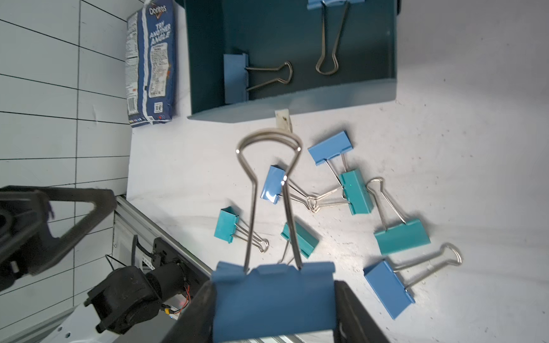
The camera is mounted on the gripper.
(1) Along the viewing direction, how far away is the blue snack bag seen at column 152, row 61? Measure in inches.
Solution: roughly 17 inches
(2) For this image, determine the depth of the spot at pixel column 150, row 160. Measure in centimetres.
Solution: roughly 50 centimetres
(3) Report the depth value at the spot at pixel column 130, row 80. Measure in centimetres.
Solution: roughly 47 centimetres
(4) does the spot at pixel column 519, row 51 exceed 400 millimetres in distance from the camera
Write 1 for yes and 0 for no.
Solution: 0
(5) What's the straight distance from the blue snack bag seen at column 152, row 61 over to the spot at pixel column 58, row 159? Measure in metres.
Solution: roughly 0.29 metres
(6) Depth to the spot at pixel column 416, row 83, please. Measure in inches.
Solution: roughly 9 inches
